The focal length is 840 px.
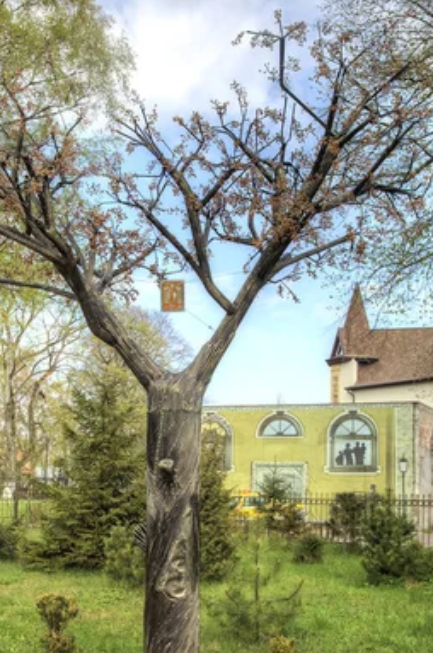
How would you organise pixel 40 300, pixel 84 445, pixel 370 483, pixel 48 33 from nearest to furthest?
pixel 84 445 < pixel 48 33 < pixel 40 300 < pixel 370 483

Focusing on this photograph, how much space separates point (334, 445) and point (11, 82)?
86.5ft

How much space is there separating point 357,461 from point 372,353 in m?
23.2

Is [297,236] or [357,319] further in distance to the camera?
[357,319]

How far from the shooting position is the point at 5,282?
715 centimetres

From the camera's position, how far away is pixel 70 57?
70.7ft

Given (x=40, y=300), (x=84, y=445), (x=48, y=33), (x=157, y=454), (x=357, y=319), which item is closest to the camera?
(x=157, y=454)

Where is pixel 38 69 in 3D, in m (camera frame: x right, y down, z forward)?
(-4.32, -6.21, 20.59)

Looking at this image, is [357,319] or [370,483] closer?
[370,483]

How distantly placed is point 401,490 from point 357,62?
25.8m

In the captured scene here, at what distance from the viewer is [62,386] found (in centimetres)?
4242

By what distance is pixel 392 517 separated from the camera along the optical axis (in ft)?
52.8

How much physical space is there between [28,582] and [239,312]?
10515 mm

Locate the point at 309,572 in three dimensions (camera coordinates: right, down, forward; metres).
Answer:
(1.99, 5.26, 17.73)

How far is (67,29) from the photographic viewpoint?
21412 mm

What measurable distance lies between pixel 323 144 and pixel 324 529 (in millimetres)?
18782

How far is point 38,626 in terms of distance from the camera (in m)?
10.8

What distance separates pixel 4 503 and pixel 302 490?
1176 centimetres

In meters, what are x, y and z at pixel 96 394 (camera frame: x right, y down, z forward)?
(-2.65, 1.50, 18.32)

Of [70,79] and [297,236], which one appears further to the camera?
[70,79]

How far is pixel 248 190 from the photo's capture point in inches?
283

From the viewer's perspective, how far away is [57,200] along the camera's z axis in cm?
837

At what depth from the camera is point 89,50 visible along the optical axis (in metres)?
21.8
